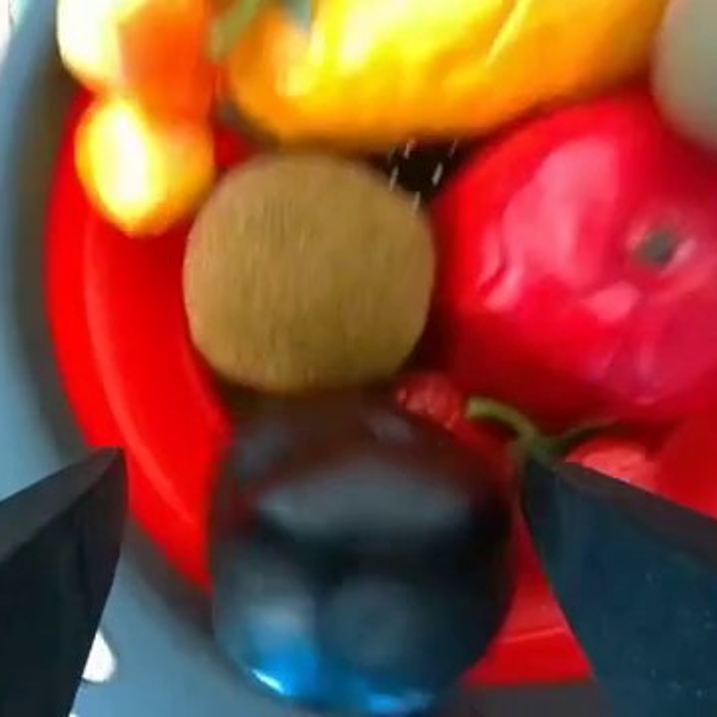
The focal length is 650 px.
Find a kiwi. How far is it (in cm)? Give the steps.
Position in the image: (307, 271)
Endpoints: (182, 274), (435, 274)
Size in the image = 435 - 182 = 253 px
Actual size ≈ 5.3 cm
Depth = focal length · actual size / size in the image = 650 · 5.3 / 253 = 13.6 cm
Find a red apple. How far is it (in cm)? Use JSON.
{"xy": [612, 251], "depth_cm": 12.2}
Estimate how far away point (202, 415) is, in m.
0.149
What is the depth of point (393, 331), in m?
0.132
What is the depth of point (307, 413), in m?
0.121
